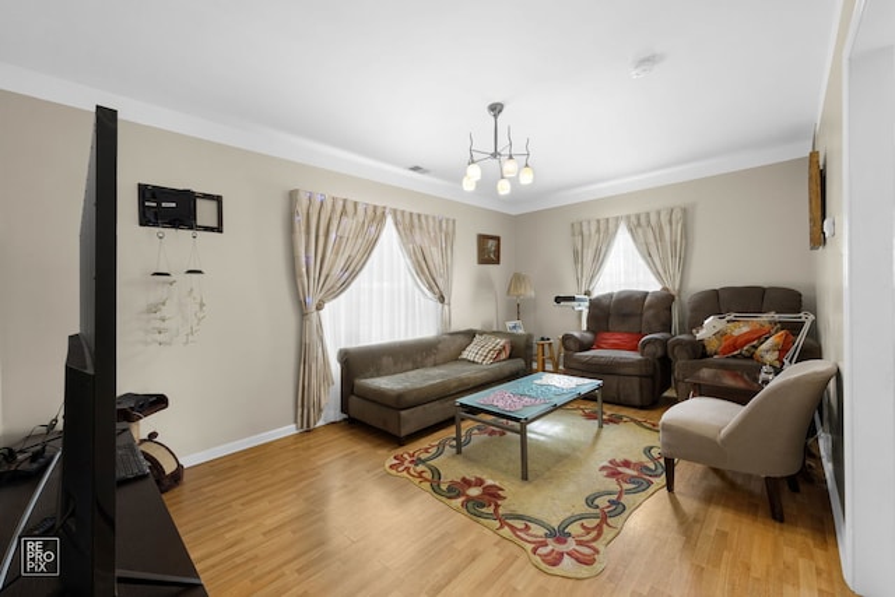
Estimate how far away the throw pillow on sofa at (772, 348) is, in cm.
307.1
